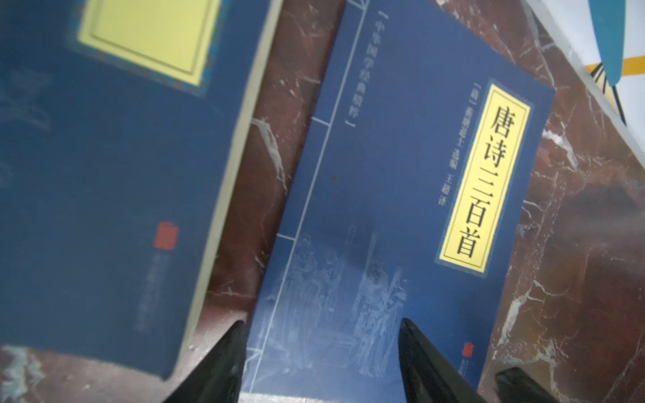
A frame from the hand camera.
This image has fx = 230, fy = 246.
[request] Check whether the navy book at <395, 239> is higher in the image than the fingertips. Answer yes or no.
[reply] Yes
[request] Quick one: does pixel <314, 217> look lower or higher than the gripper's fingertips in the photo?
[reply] Higher
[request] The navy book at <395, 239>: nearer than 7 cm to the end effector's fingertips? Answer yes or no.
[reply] Yes
